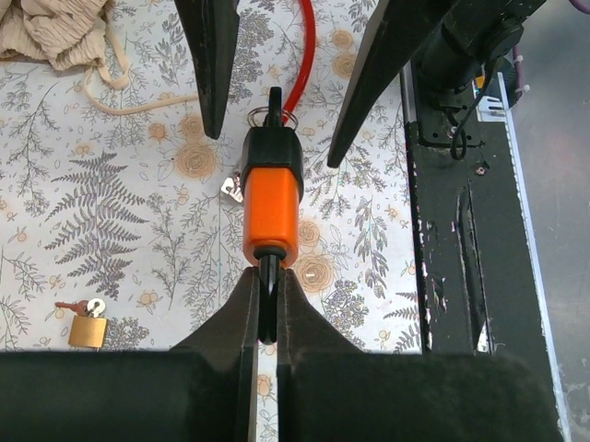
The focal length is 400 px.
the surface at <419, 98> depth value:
0.472 metres.
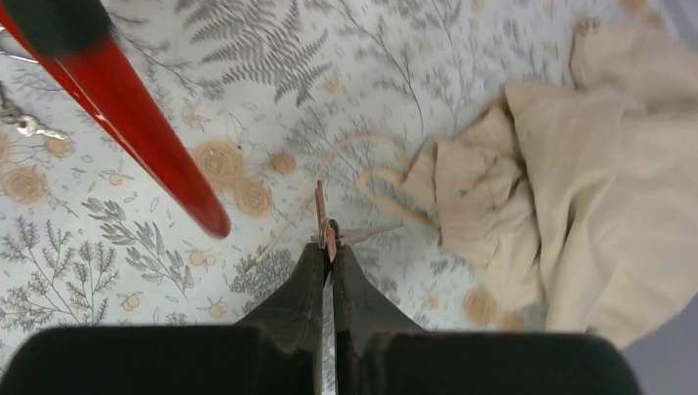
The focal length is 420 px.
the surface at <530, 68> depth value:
0.417 metres.
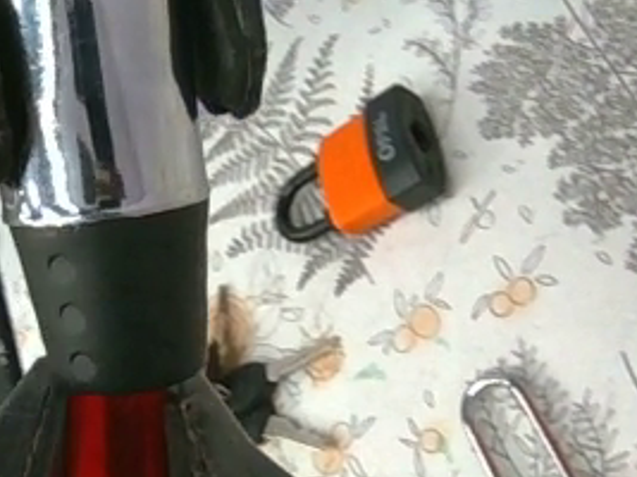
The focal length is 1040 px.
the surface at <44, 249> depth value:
0.114 metres.
